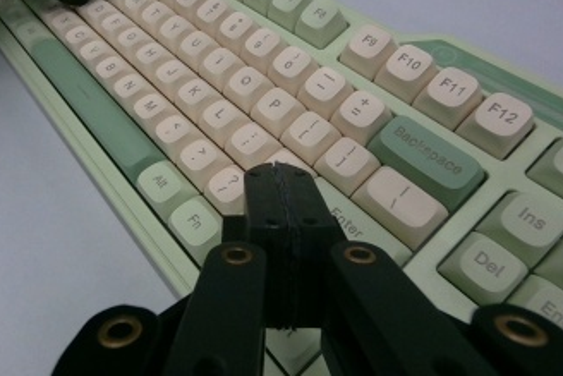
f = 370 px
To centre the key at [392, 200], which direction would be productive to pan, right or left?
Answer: Right.
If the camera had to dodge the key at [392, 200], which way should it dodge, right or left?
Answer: Left.
